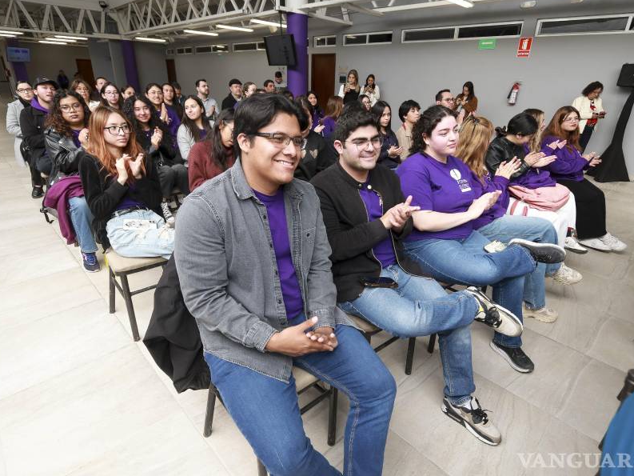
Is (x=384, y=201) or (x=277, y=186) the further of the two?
(x=384, y=201)

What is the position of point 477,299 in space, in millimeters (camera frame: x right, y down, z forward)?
(759, 290, 1611)

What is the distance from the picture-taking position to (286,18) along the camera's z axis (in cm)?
709

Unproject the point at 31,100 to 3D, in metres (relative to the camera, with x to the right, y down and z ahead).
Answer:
(-3.18, -1.54, 4.15)

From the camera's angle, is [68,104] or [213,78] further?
[213,78]

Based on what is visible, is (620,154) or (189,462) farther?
(620,154)

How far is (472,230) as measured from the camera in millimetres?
2178

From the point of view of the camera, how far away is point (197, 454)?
1.54 m

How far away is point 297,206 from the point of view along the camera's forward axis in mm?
1360

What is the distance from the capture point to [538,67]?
630 cm

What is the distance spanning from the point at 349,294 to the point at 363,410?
493 mm

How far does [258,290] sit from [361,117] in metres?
0.95

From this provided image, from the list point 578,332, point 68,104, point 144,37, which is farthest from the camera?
point 144,37

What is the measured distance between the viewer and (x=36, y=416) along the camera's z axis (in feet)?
5.64

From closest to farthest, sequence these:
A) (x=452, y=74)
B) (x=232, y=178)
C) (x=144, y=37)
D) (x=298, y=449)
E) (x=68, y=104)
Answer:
(x=298, y=449) → (x=232, y=178) → (x=68, y=104) → (x=452, y=74) → (x=144, y=37)

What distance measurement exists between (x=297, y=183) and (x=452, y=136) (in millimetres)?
1078

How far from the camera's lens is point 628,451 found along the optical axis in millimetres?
471

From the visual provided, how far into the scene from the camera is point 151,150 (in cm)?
345

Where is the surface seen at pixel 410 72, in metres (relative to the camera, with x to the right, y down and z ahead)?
(2.22, -3.90, 8.16)

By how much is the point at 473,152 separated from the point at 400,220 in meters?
1.34

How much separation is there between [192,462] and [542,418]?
163 cm

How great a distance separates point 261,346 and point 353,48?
9.64m

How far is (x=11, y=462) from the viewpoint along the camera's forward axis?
1.52 meters
